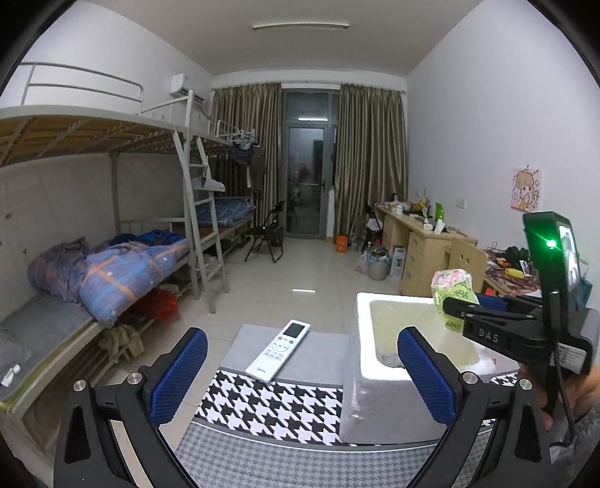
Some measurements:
Q: From the viewpoint of this shot, is the surface at (387, 165) under 2.7 metres away? Reply YES or NO.
A: NO
Q: In three-dimensional space, how far apart are the surface at (189, 289) and the surface at (389, 246)?
A: 2.29 metres
Q: Which is at less depth: the surface at (189, 289) or the surface at (173, 155)?
A: the surface at (189, 289)
Q: Give me the range from the camera to the surface at (389, 246).
A: 2.64 metres
Q: Quick one: depth of the surface at (413, 158)?
A: 3.06 metres
Q: Give the depth of the surface at (421, 101) relative to the camera.
A: 2.43 metres
Q: I want to know how far the surface at (273, 250) is from the camera.
A: 3.33 metres
